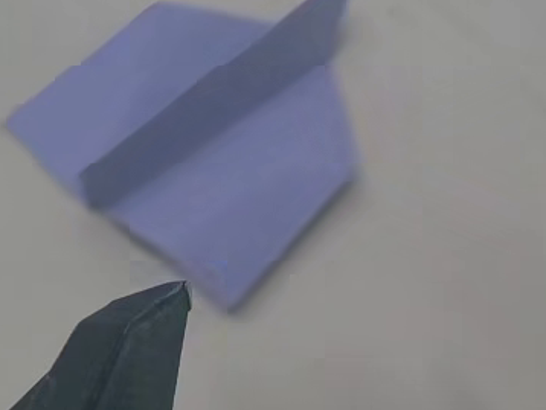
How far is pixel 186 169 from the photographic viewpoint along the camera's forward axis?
8.23 inches

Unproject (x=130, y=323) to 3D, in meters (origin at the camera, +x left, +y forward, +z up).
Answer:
(0.018, 0.078, -0.015)

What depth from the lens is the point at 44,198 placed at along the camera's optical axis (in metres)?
0.20

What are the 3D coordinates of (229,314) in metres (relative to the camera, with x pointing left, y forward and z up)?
(0.013, 0.188, -0.035)

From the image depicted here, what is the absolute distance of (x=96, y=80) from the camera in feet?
0.74

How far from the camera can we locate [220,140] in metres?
0.22

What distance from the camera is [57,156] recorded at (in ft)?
0.68

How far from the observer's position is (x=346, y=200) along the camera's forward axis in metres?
0.22

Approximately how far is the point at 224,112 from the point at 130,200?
0.05 meters

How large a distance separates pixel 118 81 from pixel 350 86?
3.56 inches

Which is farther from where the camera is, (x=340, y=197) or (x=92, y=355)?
(x=340, y=197)

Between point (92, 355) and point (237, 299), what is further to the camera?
point (237, 299)

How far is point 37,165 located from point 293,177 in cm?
8.7

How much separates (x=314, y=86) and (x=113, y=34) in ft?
0.27

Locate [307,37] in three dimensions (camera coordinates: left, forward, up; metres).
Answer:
(-0.014, 0.240, 0.067)

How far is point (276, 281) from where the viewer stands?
0.20m

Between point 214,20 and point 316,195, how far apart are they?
8.9 cm

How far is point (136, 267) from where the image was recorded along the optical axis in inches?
7.63

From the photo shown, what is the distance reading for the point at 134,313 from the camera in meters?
0.08
